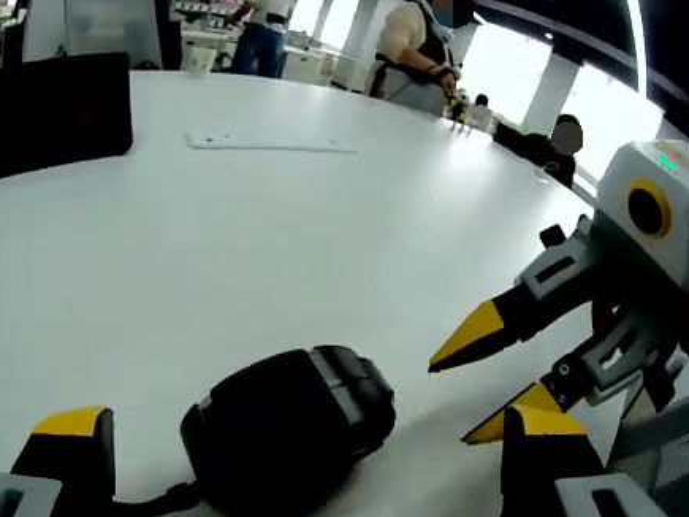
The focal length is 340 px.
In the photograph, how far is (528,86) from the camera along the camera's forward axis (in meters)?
4.389

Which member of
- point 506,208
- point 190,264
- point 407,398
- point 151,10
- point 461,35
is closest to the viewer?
point 407,398

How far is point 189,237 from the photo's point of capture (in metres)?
0.277

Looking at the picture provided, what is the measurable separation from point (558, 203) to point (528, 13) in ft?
15.874

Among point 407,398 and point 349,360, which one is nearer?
point 349,360

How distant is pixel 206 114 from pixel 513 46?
5895mm

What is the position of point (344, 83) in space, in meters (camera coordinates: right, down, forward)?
(0.041, -2.964, 5.134)

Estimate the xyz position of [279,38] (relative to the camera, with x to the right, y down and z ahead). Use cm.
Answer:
(-45.4, -164.1, 207.9)

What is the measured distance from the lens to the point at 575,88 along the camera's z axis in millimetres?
3805

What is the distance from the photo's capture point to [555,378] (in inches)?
5.44

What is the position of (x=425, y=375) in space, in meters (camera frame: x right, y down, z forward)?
(0.064, 0.091, 0.246)

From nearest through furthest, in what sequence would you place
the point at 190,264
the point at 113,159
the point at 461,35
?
the point at 190,264 → the point at 113,159 → the point at 461,35

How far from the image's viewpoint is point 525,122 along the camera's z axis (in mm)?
4635

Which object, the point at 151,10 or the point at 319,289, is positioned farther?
the point at 151,10

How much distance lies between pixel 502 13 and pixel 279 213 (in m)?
6.197

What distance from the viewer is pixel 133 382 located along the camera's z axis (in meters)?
0.159

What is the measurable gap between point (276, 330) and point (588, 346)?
8.03 inches

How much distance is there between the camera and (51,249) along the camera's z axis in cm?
20.0

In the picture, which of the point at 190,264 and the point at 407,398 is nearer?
the point at 407,398

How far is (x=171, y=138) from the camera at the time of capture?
1.402 feet

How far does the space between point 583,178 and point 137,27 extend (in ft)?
17.835

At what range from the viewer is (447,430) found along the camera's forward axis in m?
0.211

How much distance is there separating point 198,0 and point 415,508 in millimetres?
6350
